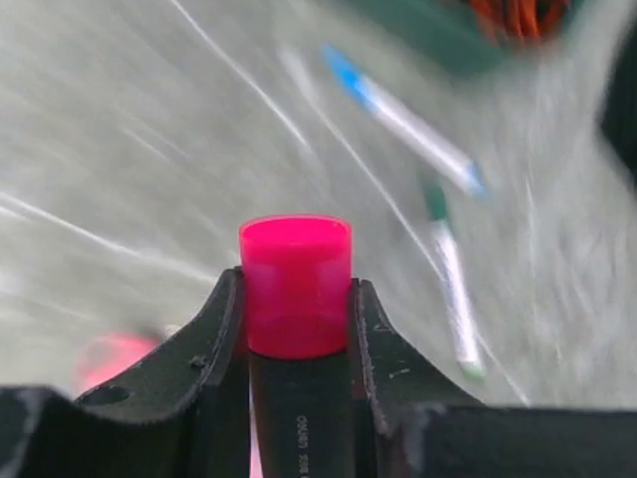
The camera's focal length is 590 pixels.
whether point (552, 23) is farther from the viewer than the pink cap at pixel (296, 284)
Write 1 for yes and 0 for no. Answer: 1
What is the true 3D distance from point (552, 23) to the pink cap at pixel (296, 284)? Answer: 27.5 centimeters
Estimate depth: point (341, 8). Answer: 37.9 centimeters
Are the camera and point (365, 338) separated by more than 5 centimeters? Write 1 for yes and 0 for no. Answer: 1
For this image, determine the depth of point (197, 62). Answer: 37.4 centimeters
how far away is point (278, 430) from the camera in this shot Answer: 13.9 centimeters
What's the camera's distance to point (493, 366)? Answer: 37.5 centimeters
